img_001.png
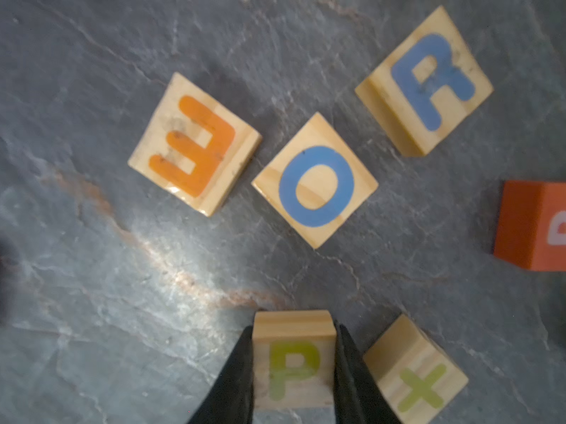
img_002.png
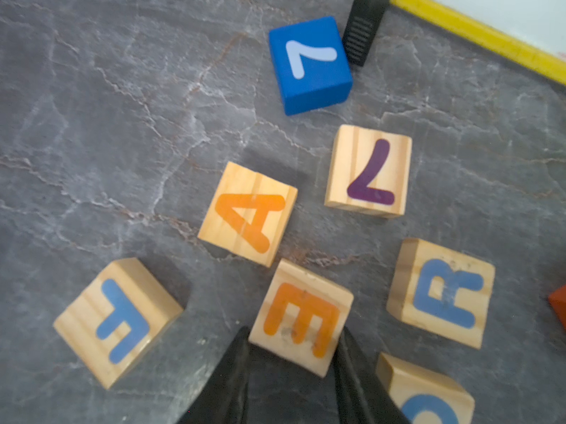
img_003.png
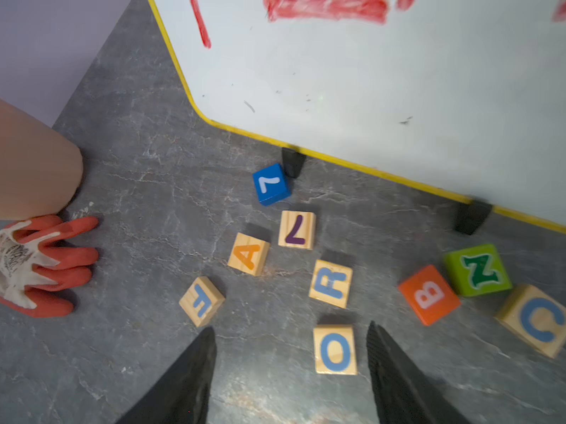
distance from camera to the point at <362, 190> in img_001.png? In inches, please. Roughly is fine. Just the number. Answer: 3
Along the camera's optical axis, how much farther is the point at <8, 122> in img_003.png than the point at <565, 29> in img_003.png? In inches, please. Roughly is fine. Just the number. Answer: 6
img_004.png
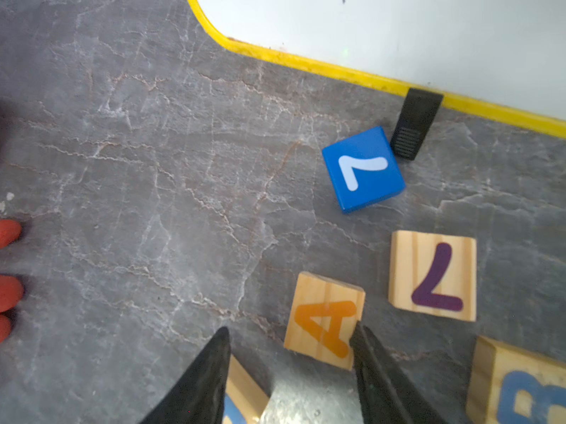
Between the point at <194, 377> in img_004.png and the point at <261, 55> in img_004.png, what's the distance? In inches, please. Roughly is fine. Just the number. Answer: 6
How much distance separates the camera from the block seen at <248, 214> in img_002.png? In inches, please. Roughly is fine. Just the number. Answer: 4
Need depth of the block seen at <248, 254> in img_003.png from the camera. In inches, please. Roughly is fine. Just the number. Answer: 8
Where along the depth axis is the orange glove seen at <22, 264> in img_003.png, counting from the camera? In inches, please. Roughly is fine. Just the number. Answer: 11
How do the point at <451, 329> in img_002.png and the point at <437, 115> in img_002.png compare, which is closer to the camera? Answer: point at <451, 329> in img_002.png
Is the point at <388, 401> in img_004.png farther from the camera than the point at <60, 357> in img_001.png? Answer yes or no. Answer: no
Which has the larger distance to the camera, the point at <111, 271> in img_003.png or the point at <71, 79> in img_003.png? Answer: point at <71, 79> in img_003.png
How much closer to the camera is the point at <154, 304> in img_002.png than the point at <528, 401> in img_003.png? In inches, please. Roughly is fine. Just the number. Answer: 3
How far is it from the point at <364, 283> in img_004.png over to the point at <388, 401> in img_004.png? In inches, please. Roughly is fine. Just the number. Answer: 2
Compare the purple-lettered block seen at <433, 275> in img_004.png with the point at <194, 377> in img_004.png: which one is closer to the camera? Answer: point at <194, 377> in img_004.png
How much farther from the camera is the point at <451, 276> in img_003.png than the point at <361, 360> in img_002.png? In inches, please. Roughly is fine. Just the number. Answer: 4
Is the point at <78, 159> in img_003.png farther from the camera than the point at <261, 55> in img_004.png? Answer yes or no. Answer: yes
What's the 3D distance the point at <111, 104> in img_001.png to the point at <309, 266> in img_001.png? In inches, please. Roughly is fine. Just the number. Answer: 3
